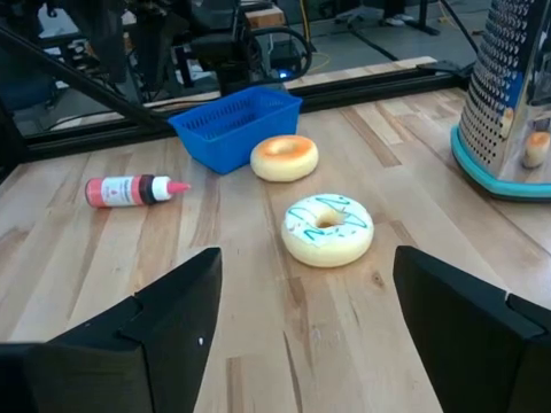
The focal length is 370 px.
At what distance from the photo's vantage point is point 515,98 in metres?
0.32

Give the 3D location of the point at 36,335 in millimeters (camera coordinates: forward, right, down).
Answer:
(305, -195, 105)

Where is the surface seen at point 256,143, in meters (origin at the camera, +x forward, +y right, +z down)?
(0.479, -0.024, -0.080)

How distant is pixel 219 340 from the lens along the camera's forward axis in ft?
0.92

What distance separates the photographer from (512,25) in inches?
12.25

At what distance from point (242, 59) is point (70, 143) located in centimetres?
30.0

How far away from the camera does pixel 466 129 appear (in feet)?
1.32

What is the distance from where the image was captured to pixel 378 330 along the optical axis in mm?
268

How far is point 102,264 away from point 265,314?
17.9 cm

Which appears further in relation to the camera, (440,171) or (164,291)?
(440,171)

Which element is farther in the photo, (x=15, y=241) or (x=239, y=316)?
(x=15, y=241)

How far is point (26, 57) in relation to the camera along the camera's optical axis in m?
0.51

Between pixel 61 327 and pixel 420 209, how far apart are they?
1.119 ft

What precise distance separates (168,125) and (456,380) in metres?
0.57

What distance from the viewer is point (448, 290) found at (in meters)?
0.08

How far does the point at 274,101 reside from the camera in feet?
1.76

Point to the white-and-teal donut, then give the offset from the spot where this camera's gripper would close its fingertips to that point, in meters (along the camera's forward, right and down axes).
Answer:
(326, 227), offset (0.233, 0.035, 0.001)

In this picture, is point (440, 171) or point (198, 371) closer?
point (198, 371)
